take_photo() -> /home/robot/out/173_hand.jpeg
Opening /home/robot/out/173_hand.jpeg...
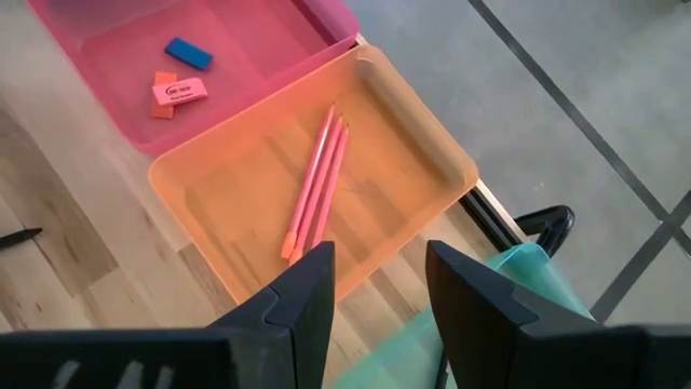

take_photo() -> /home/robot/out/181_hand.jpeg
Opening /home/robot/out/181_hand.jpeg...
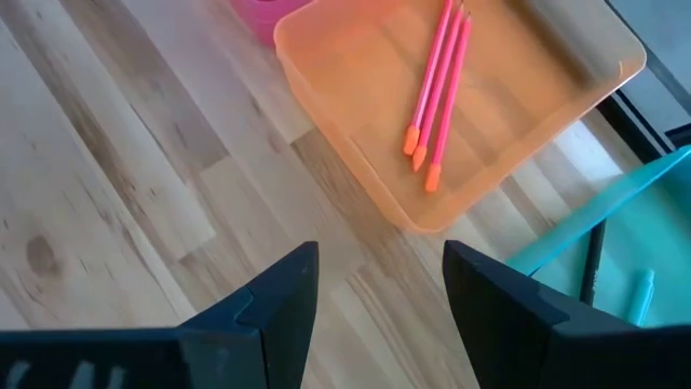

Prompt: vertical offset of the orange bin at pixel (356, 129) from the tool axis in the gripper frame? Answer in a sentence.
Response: Offset is 0.2 centimeters up.

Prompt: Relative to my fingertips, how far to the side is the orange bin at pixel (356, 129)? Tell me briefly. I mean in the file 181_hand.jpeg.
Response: Something like 0.7 centimeters to the left.

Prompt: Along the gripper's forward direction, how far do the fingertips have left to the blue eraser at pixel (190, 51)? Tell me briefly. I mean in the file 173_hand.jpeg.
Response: Estimated 31.9 centimeters.

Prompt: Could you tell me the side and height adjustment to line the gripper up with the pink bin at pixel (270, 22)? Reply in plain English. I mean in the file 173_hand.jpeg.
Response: 11.2 centimeters to the left and 10.6 centimeters up to line up with the pink bin at pixel (270, 22).

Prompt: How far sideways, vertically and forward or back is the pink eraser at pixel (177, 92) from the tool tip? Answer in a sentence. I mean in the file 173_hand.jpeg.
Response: The move is 19.3 centimeters to the left, 2.9 centimeters up and 28.1 centimeters forward.

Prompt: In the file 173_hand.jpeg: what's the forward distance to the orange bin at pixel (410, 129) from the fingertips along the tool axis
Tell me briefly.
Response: Approximately 30.7 centimeters.

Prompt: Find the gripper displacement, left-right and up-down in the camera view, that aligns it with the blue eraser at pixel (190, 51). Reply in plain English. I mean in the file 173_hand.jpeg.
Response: 19.0 centimeters to the left and 7.1 centimeters up, then it's aligned.

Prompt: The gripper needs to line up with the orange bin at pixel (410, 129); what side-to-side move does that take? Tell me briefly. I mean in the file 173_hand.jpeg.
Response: Just about 5.6 centimeters to the right.

